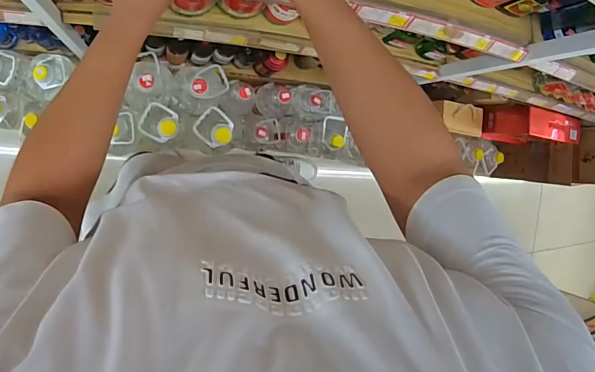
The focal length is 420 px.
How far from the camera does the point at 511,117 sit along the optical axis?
1.41 metres

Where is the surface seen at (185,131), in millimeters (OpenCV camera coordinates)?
(-369, -178, 1354)

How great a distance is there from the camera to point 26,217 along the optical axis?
12.16 inches

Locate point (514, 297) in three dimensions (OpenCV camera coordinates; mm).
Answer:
(154, 79, 260)

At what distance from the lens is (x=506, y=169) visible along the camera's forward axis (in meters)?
1.92

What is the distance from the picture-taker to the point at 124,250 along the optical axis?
0.871 feet

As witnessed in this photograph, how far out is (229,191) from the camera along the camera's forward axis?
0.40 metres

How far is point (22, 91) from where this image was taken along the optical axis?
43.48 inches

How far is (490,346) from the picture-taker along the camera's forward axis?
222 millimetres

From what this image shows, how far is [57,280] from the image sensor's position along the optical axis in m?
0.25

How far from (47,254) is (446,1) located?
0.65 m

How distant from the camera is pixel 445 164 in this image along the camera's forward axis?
0.40 metres

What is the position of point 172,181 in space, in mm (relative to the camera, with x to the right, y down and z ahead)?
(-124, -4, 408)
